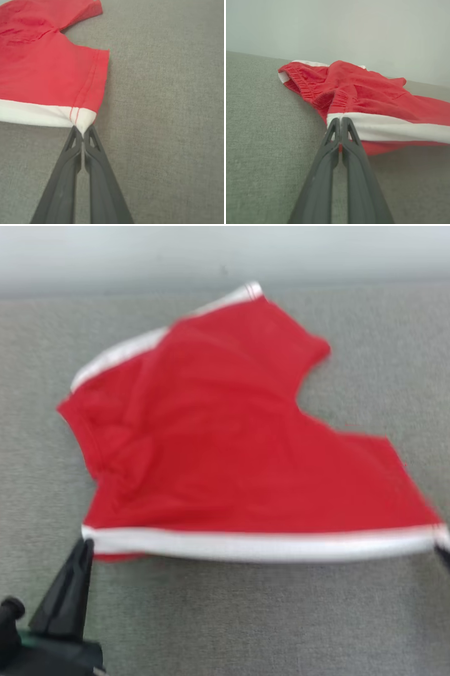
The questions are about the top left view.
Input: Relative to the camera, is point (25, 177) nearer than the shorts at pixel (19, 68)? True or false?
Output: true
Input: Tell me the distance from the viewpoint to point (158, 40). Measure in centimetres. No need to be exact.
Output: 24
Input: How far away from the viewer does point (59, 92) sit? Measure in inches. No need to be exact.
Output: 7
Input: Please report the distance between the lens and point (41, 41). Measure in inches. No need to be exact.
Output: 10
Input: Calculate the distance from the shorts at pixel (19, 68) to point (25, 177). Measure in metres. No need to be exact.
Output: 0.16
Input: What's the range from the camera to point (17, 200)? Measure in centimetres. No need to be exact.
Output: 15
